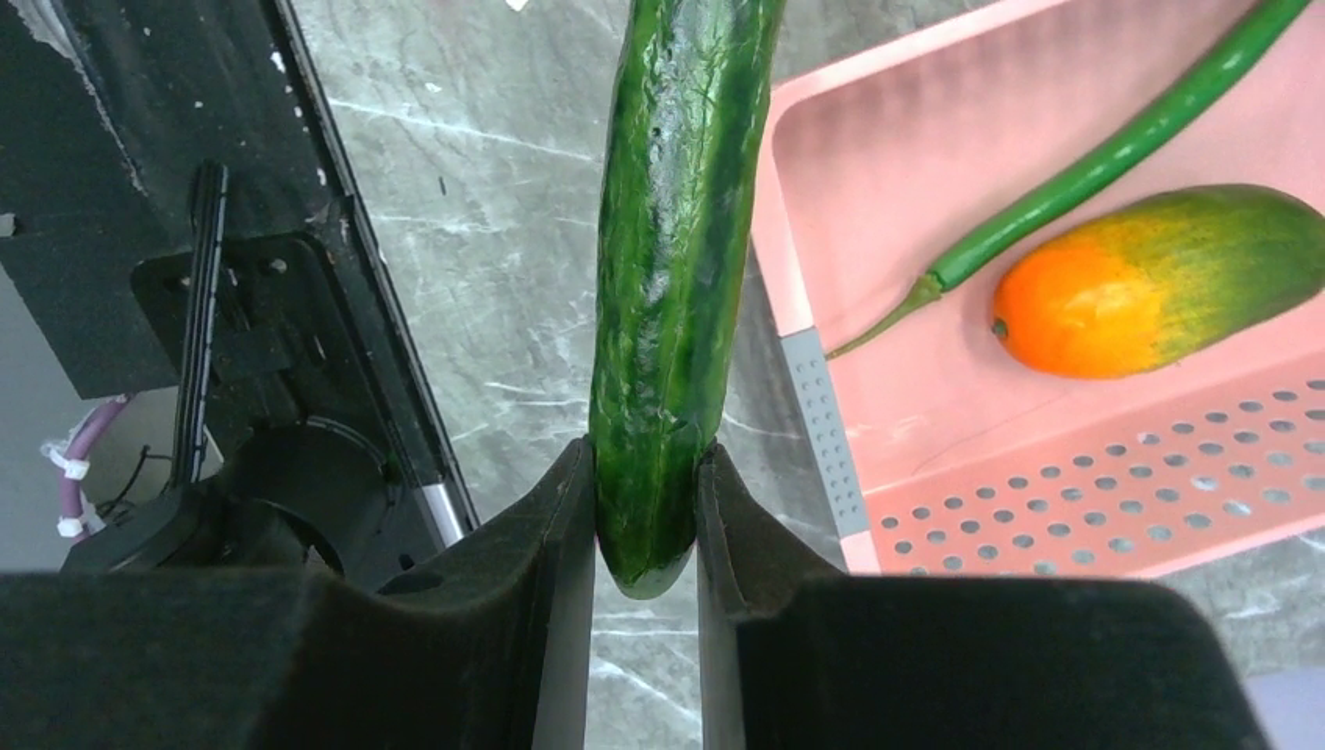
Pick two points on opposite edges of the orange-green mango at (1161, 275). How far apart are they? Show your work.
Real span ≈ 5.6 cm
Edge pixels: (1133, 205), (1192, 352)
Span in pixels = sqrt((1192 - 1133)^2 + (352 - 205)^2) = 158 px
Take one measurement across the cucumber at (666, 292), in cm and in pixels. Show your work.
Real span ≈ 2.6 cm
Edge pixels: (597, 282), (738, 304)
Span in pixels = sqrt((738 - 597)^2 + (304 - 282)^2) = 143 px
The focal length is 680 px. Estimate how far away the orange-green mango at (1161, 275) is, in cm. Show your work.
Distance = focal length * real span / span in pixels = 680 * 5.6 / 158 = 24.1 cm
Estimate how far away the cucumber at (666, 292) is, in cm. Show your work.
Distance = focal length * real span / span in pixels = 680 * 2.6 / 143 = 12.4 cm
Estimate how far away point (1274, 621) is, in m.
0.391
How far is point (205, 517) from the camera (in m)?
0.179
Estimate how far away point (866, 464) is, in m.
0.316
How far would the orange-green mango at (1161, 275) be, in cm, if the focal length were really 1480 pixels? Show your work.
Distance = focal length * real span / span in pixels = 1480 * 5.6 / 158 = 52.5 cm
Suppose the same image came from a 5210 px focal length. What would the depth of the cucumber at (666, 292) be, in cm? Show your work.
Distance = focal length * real span / span in pixels = 5210 * 2.6 / 143 = 94.7 cm
